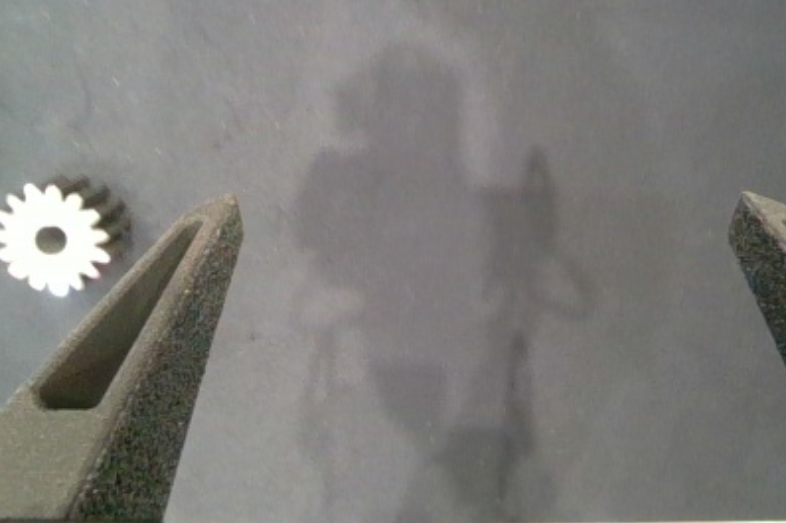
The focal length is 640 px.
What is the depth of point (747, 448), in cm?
38.2
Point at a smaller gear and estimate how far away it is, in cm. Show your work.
Pixel: (60, 233)
Edge pixels: (13, 276), (104, 185)
Size in the image = sqrt((104 - 13)^2 + (276 - 185)^2) = 129 px
Physical size ≈ 5.7 cm
Distance = focal length * physical size / size in the image = 640 * 5.7 / 129 = 28.3 cm
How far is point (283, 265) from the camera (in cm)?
33.1
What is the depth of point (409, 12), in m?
0.302
